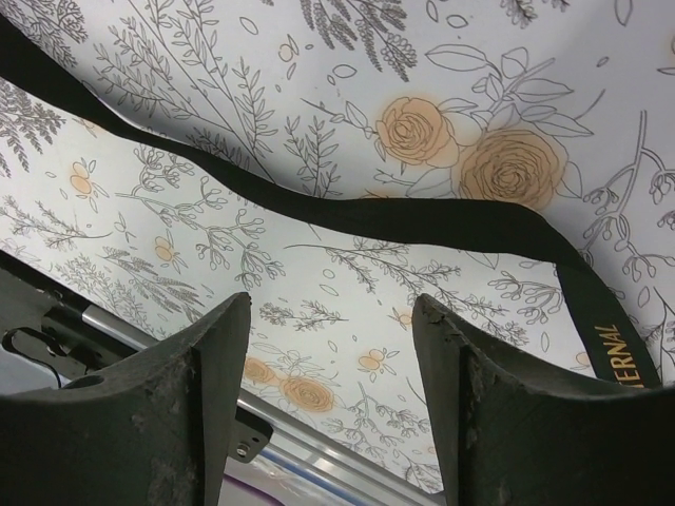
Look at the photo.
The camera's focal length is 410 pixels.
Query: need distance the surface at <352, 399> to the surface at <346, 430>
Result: 4.2 centimeters.
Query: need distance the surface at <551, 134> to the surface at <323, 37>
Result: 8.9 centimeters.
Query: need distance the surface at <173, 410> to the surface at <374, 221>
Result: 12.7 centimeters.
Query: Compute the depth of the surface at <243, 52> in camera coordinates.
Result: 16.1 centimeters.
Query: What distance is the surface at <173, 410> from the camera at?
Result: 7.9 centimeters.
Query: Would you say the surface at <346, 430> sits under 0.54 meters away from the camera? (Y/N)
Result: Y.
